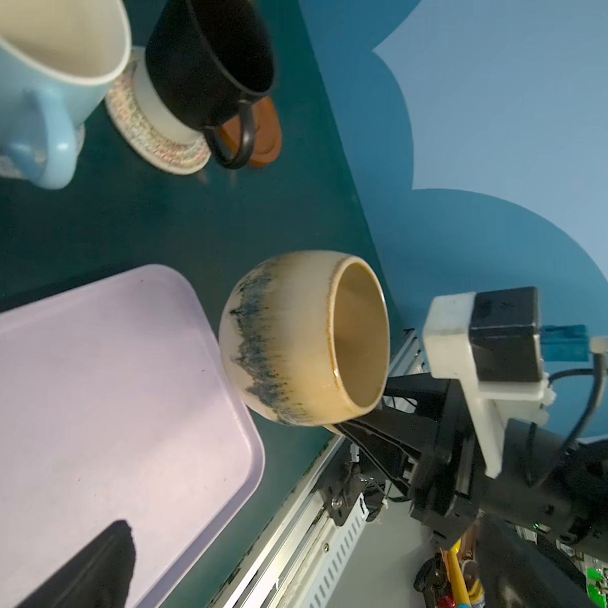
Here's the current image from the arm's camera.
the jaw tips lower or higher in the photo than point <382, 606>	higher
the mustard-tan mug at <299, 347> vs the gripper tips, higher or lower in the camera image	higher
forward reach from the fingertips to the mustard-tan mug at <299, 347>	3.4 in
